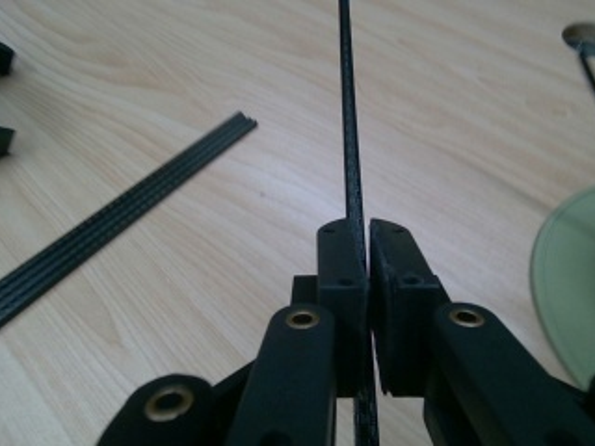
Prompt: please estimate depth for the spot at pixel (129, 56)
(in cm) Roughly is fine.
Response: Estimated at 34 cm.

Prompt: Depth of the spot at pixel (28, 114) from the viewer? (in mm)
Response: 312 mm, roughly.

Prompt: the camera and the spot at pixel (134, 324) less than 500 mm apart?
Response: yep

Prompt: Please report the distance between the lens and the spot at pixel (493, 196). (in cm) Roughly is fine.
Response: Somewhere near 24 cm.

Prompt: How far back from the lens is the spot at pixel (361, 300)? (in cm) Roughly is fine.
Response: Close to 7 cm.

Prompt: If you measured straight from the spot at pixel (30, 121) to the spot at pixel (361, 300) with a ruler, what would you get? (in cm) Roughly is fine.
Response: That's roughly 32 cm.

